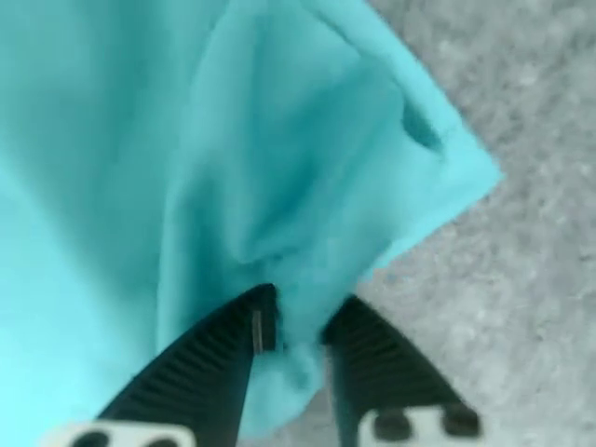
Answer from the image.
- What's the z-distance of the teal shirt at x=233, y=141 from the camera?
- 10.3 cm
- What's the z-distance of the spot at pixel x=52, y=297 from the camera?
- 12.5 cm
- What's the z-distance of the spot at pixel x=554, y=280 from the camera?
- 12.1 cm
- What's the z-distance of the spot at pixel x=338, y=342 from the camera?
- 10.6 cm
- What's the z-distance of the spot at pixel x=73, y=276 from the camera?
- 12.1 cm
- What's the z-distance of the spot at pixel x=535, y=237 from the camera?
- 11.6 cm
